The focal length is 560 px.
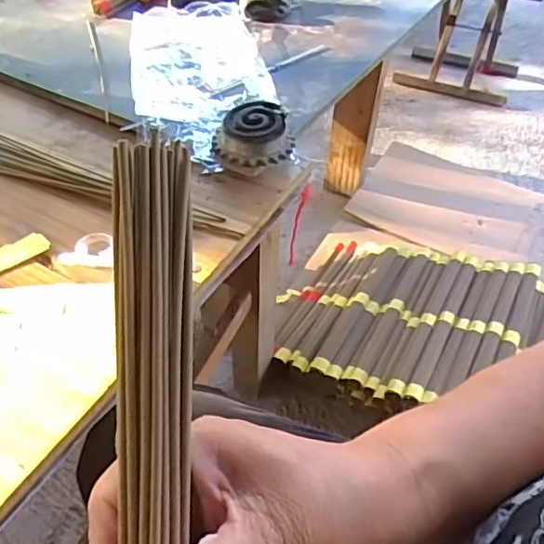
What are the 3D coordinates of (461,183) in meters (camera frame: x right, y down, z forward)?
(0.412, -0.195, 1.265)

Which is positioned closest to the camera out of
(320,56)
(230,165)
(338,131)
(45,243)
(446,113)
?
(45,243)

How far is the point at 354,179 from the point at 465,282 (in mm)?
402

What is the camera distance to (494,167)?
1342mm

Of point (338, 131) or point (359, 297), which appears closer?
point (359, 297)

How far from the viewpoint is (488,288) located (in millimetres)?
910

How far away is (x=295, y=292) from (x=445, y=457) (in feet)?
2.702

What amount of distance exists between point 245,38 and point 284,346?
0.469 metres

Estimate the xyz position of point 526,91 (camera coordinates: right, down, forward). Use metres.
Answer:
(0.688, -0.492, 1.575)

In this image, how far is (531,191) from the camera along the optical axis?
50.41 inches

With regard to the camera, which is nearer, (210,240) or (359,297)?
(210,240)

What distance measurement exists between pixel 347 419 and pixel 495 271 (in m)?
0.330

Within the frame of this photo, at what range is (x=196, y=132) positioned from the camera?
617mm

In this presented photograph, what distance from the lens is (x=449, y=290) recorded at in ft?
2.993

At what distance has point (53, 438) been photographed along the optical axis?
39.3cm

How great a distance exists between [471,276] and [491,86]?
0.865 m

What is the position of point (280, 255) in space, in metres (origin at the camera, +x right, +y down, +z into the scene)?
(0.015, -0.034, 1.108)

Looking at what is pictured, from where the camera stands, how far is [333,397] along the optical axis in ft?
2.940

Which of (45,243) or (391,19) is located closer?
(45,243)

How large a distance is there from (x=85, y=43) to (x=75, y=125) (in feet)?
0.665

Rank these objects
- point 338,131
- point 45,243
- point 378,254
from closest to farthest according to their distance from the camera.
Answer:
point 45,243
point 378,254
point 338,131

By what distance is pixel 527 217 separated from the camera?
1216 millimetres

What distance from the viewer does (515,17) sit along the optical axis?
1.840 metres
